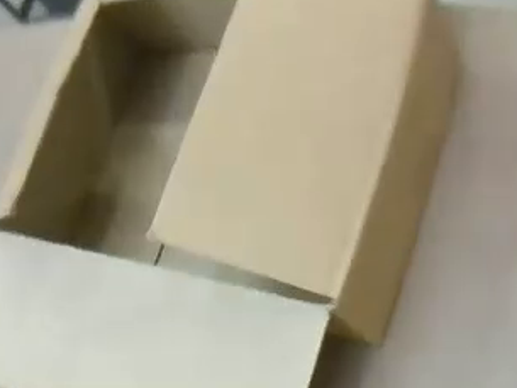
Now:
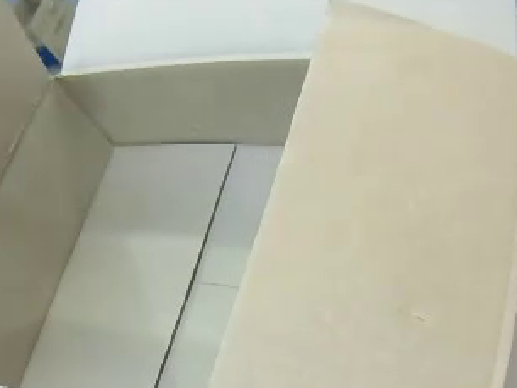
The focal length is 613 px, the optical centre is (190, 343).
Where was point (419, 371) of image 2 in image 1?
[299, 209]
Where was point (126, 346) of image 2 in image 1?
[145, 210]
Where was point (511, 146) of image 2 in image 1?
[397, 44]
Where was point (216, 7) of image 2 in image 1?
out of view
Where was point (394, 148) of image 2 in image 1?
[299, 52]
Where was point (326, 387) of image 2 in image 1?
[232, 219]
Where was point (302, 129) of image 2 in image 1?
[233, 43]
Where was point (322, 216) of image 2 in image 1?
[241, 103]
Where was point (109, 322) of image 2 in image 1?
[134, 193]
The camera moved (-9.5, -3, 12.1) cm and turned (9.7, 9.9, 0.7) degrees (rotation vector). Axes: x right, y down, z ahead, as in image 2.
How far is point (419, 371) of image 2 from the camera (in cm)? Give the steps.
Match in image 1: (299, 209)
Lens distortion: too large to triangulate
Depth ~ 24.6 cm
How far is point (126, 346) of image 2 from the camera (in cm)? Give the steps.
Match in image 1: (145, 210)
Lens distortion: small
Without the rotation = (145, 210) rotated by (-9.7, -9.9, -0.7) degrees = (37, 315)
Shift in x = 37 - 126 = -89 px
Pixels from centre = 37 - 190 = -153 px
Depth = (focal length * move right - pixels from centre * move ahead) / shift = (613 * (-9.5) - (-153) * 12.1) / (-89) = (-5823.5 - (-1851.3)) / (-89) = -3972.2 / (-89) = 44.6 cm
